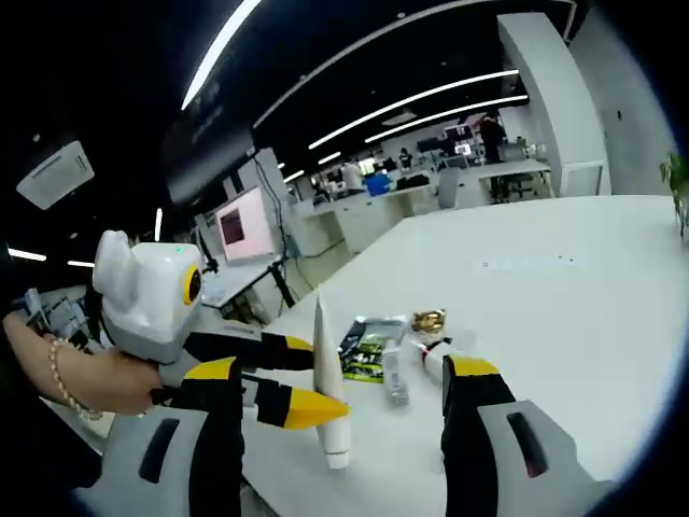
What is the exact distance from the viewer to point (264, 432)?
0.258m

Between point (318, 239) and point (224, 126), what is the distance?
347.9 centimetres

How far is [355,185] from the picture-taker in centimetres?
455.9

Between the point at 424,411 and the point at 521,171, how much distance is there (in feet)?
7.923

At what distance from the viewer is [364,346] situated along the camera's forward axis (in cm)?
38.1

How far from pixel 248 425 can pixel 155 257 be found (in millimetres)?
321

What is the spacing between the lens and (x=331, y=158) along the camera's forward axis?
5.076 meters

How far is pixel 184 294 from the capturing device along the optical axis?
0.114 metres

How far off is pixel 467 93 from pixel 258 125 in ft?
14.751

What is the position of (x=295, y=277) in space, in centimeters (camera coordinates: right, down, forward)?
(-67.3, 25.3, 333.8)

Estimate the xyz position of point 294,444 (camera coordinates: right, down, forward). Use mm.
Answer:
(-63, 248, 229)

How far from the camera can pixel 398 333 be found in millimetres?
384

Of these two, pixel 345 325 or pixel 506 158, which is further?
pixel 506 158

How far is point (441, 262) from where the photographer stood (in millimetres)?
571

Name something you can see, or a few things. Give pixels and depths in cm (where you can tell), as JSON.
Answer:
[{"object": "white table", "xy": [560, 302]}, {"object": "packet", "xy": [366, 350], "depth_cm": 37.0}, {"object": "small bottle", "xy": [395, 379], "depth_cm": 25.9}]

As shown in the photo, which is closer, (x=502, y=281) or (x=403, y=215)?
(x=502, y=281)

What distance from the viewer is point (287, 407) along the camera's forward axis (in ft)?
0.399

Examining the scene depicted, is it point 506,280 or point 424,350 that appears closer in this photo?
point 424,350
